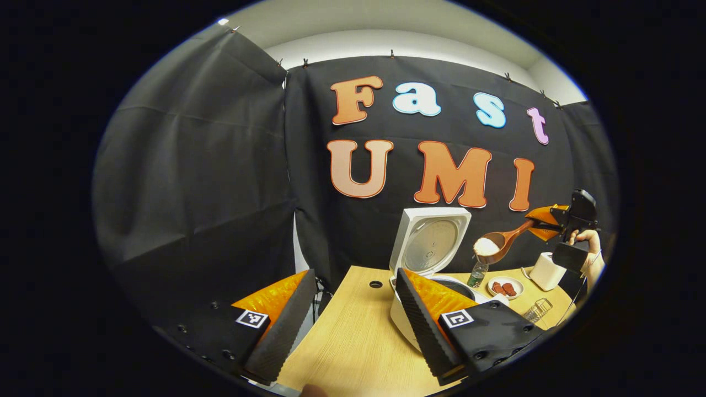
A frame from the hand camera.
In the actual world, the surface at x=440, y=172 is how far from the surface at x=274, y=160 (m)?
=> Going straight from the surface at x=440, y=172 to the surface at x=274, y=160 covers 0.763 m.
How much is the distance from the surface at x=219, y=229 to the surface at x=310, y=230 (m)?
=> Straight-line distance, the surface at x=219, y=229 to the surface at x=310, y=230: 0.566 m.
0.9 m — is the surface at x=219, y=229 closer than that to the camera? (Y/N)
=> Y.
Say which is nearer to the lens: the surface at x=440, y=172 or the surface at x=305, y=156.
=> In this photo, of the surface at x=440, y=172 and the surface at x=305, y=156, the one closer to the camera is the surface at x=440, y=172.
the surface at x=274, y=160 or the surface at x=310, y=230 nearer to camera
=> From the camera's viewpoint, the closer of the surface at x=274, y=160 and the surface at x=310, y=230 is the surface at x=274, y=160.
Range to the surface at x=215, y=140 (m)?
=> The surface at x=215, y=140 has a depth from the camera of 0.433 m.
